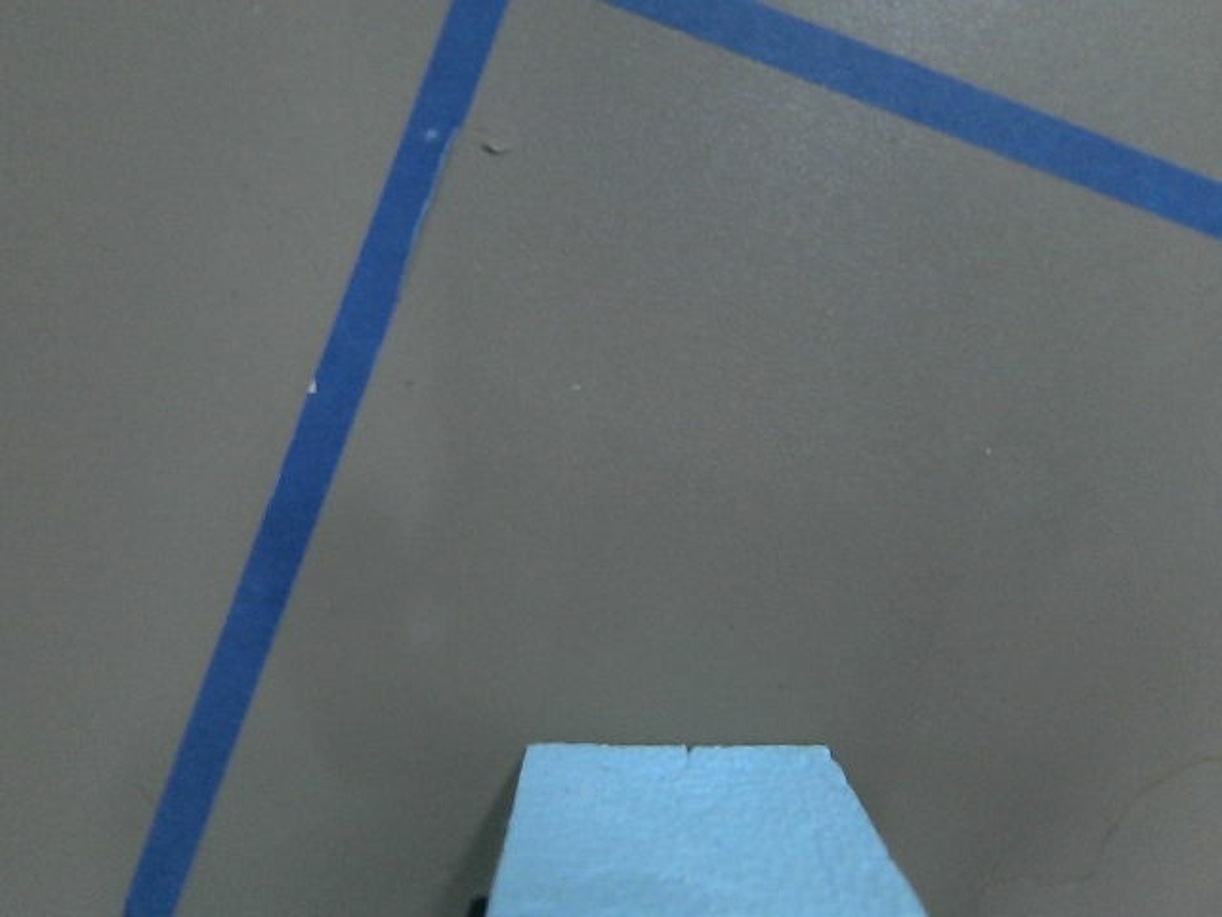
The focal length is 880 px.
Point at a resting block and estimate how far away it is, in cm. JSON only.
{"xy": [621, 830], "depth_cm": 13.7}
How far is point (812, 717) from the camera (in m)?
0.175
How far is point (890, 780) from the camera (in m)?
0.176
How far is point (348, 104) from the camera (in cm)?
16.7
